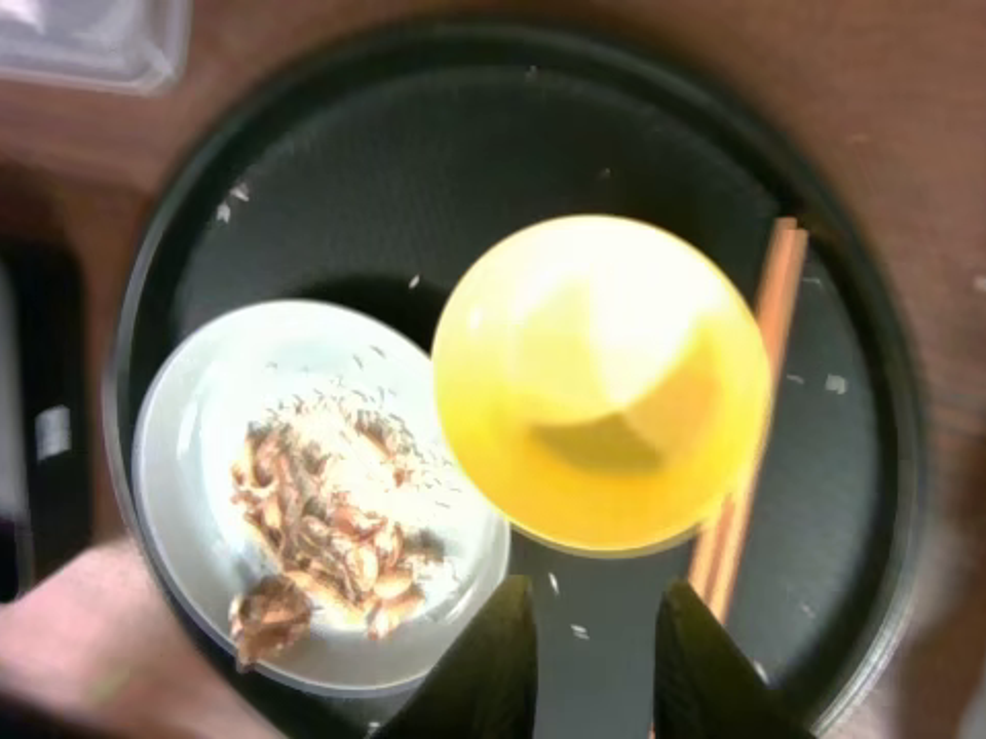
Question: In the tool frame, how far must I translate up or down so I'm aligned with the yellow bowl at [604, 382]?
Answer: 2.0 in down

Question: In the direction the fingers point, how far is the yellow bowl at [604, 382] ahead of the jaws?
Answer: Around 7.0 in

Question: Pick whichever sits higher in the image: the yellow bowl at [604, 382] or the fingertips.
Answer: The yellow bowl at [604, 382]

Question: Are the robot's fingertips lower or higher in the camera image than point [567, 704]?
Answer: Higher

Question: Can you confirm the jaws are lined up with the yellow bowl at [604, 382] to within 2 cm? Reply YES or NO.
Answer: NO

